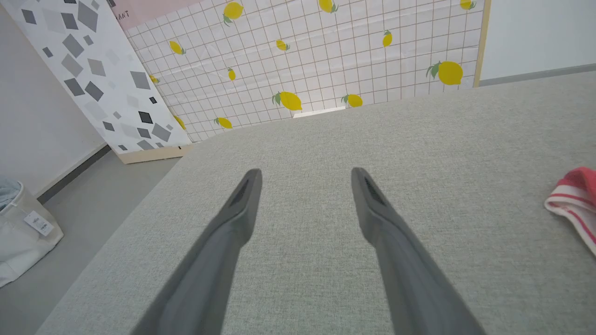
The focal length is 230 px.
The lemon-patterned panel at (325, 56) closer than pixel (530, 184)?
no
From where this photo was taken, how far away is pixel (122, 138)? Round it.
1.31 m
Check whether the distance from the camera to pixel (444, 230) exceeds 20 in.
no
